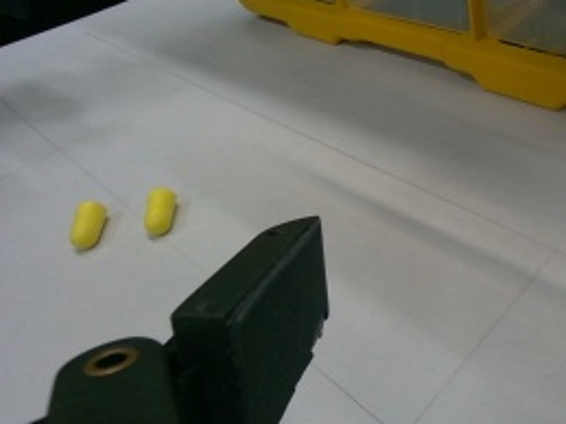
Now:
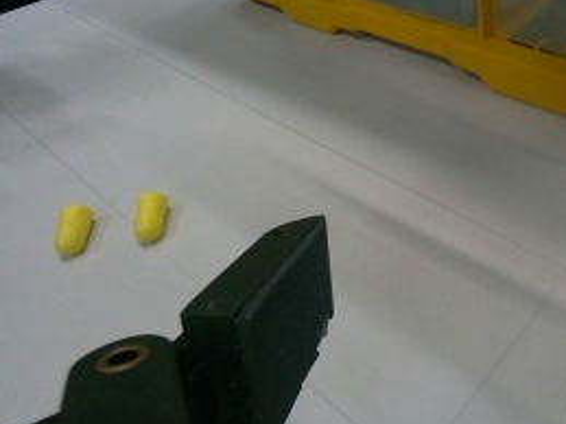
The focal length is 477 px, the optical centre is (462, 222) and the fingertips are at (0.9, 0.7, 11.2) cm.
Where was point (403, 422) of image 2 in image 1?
[393, 391]
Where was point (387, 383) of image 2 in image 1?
[380, 356]
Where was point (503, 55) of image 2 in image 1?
[495, 55]
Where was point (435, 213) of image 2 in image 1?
[430, 201]
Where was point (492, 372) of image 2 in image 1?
[480, 344]
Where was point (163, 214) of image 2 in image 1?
[171, 209]
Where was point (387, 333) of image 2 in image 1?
[381, 311]
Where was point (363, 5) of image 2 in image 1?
[363, 15]
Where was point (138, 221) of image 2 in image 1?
[148, 216]
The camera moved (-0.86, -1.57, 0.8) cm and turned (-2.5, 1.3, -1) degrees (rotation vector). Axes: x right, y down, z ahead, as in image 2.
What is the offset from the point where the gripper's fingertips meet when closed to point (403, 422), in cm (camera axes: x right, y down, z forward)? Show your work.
Same point in image 1: (393, 391)
Lens distortion: small
With the camera's turn undone = (393, 391) rotated by (2.5, -1.3, 1) degrees = (380, 367)
Shift in y = 367 - 422 = -55 px
Pixels from centre = 367 - 222 = 145 px
Depth = (focal length * move down - pixels from centre * move ahead) / shift = (477 * (-1.57) - 145 * 0.8) / (-55) = (-748.89 - 116) / (-55) = -864.89 / (-55) = 15.7 cm
Right of the camera = (x - centre x) * depth / focal length = (403 - 462) * 15.7 / 477 = -1.9 cm
Down from the camera = (y - centre y) * depth / focal length = (422 - 222) * 15.7 / 477 = 6.6 cm
From the fingertips = (right, down, depth) - fingertips = (-1.9, 6.6, 15.7) - (0.9, 0.7, 11.2) = (-2.8, 5.9, 4.5) cm
Is that point where the fingertips would close? no
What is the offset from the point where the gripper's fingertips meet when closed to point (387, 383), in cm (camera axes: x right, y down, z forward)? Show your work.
Same point in image 1: (380, 356)
Lens distortion: small
With the camera's turn undone = (380, 356) rotated by (2.5, -1.3, 1) degrees = (368, 333)
Shift in y = 333 - 383 = -50 px
Pixels from centre = 333 - 222 = 111 px
Depth = (focal length * move down - pixels from centre * move ahead) / shift = (477 * (-1.57) - 111 * 0.8) / (-50) = (-748.89 - 88.8) / (-50) = -837.69 / (-50) = 16.8 cm
Right of the camera = (x - centre x) * depth / focal length = (387 - 462) * 16.8 / 477 = -2.6 cm
Down from the camera = (y - centre y) * depth / focal length = (383 - 222) * 16.8 / 477 = 5.7 cm
From the fingertips = (right, down, depth) - fingertips = (-2.6, 5.7, 16.8) - (0.9, 0.7, 11.2) = (-3.5, 5.0, 5.6) cm
Is that point where the fingertips would close? no
